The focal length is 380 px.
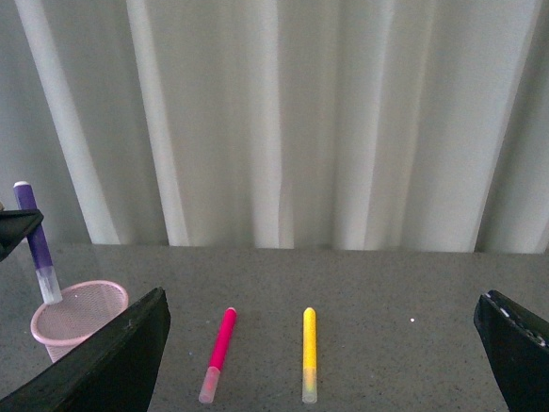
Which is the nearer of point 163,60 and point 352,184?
point 163,60

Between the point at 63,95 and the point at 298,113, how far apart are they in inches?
13.29

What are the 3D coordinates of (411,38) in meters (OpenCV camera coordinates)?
(0.184, -0.224, 0.499)

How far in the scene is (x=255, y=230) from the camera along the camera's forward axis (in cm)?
67.5

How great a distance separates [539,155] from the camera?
0.550m

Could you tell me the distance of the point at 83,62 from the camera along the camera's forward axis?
54.4 centimetres

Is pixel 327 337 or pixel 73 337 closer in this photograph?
pixel 73 337

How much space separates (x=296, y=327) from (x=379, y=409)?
5.65 inches

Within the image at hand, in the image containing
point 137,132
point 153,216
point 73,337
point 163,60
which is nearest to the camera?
point 73,337

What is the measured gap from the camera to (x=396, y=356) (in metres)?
0.437

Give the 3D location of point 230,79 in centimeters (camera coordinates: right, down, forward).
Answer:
(-6.6, -18.9, 56.9)

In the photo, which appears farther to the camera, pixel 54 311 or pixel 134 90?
pixel 134 90

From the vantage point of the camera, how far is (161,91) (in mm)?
524

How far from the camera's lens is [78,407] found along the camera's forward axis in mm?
65

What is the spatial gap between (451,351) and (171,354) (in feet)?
1.114

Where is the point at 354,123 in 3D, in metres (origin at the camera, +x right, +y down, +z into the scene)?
(0.120, -0.124, 0.563)

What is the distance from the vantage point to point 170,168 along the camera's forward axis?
58.5cm

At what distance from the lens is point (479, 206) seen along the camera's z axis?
587 mm

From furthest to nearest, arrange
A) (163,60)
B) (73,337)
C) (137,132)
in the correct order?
(137,132) > (163,60) > (73,337)

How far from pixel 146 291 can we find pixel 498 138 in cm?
55.8

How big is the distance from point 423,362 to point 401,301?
107 millimetres

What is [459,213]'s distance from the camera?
0.605m

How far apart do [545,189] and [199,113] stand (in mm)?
542
